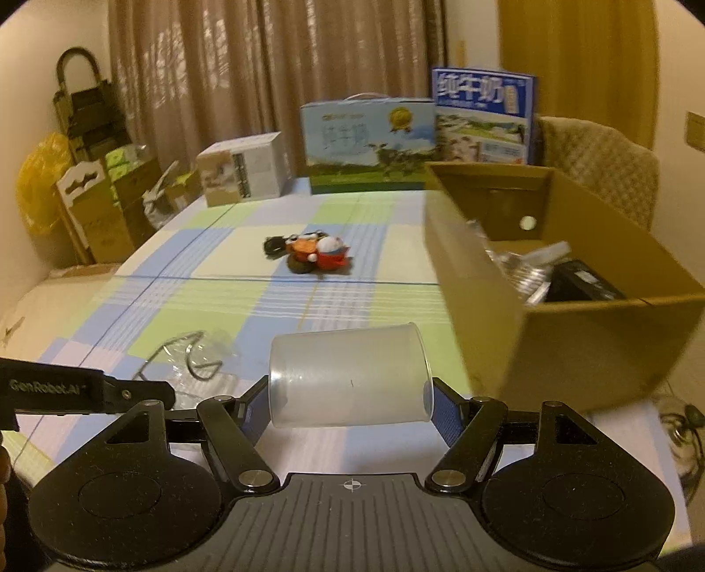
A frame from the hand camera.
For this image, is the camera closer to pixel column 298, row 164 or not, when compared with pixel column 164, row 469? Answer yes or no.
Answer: No
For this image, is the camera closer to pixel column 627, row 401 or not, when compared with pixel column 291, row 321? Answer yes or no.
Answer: Yes
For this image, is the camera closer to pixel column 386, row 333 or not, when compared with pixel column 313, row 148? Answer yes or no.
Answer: Yes
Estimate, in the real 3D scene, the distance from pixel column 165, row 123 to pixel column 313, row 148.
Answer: ~1.441 m
